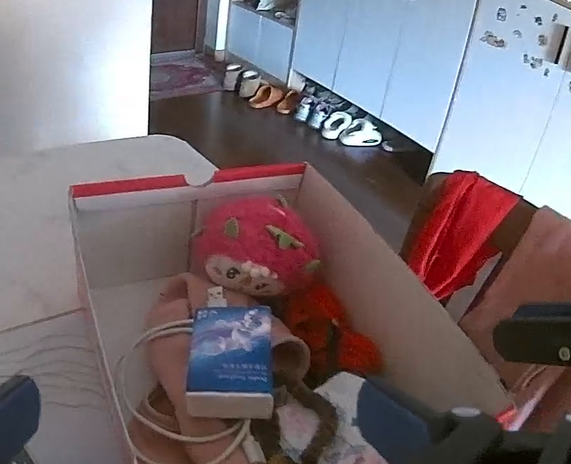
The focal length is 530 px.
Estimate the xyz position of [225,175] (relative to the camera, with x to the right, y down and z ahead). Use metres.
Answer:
(-0.046, -0.043, 0.400)

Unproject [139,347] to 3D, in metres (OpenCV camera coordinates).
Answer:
(-0.107, 0.085, 0.370)

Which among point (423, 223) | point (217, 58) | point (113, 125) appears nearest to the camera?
point (423, 223)

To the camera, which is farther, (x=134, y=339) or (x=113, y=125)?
(x=113, y=125)

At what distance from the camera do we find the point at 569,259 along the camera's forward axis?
1.773 ft

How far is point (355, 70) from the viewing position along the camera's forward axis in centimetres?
222.1

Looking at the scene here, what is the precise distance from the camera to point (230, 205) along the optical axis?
0.39 m

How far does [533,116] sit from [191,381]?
1.67 metres

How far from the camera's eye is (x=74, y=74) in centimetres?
115.1

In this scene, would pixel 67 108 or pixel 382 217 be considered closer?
pixel 67 108

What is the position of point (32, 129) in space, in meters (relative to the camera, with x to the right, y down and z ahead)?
(-0.608, -0.258, 1.156)

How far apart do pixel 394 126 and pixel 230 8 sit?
129.1 cm

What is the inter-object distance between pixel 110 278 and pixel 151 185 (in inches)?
3.59

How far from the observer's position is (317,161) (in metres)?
2.16

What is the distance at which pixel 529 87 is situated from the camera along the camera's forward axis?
1592mm

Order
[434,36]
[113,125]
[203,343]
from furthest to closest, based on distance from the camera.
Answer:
[434,36]
[113,125]
[203,343]

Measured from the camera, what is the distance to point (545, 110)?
1.57m

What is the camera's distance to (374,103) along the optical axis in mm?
2196

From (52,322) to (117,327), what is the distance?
52mm

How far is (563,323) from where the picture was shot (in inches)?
7.39

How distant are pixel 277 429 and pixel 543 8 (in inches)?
66.31

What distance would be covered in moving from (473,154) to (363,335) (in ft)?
5.43

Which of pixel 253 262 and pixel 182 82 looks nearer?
pixel 253 262
